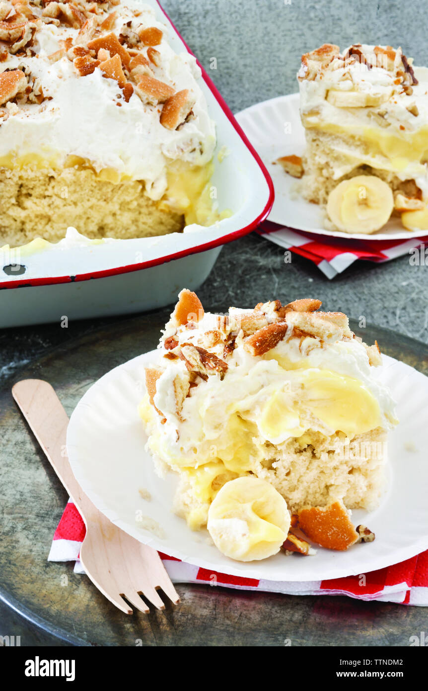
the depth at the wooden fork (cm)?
~46.2cm

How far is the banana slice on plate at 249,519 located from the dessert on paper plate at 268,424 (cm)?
~3.8cm

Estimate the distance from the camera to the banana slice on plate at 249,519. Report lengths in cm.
~44.2cm

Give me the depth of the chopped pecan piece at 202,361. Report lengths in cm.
~45.3cm

